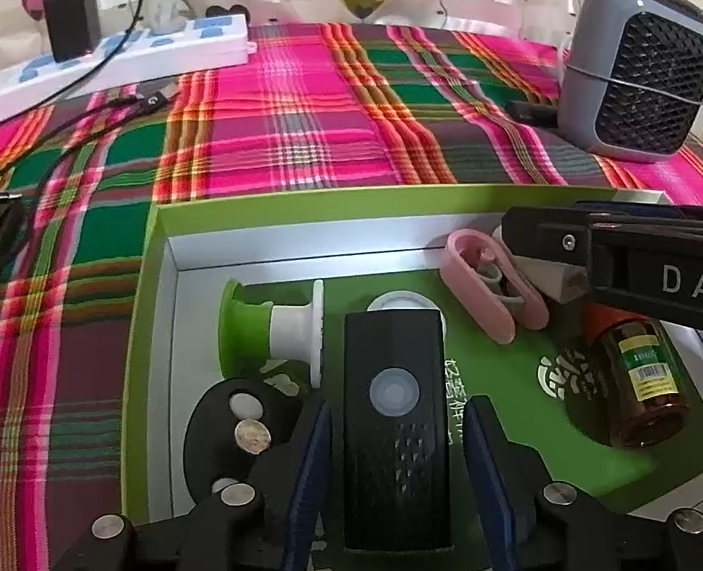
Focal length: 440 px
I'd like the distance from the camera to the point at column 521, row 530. 6.7 centimeters
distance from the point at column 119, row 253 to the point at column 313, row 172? 10.4 centimeters
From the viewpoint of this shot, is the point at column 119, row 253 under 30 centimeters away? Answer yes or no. Yes
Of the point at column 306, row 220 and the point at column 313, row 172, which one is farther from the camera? The point at column 313, row 172
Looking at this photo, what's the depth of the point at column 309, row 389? 14.3 centimeters
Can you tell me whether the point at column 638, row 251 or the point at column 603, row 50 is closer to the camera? The point at column 638, row 251
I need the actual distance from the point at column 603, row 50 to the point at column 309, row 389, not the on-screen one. 24.9 centimeters
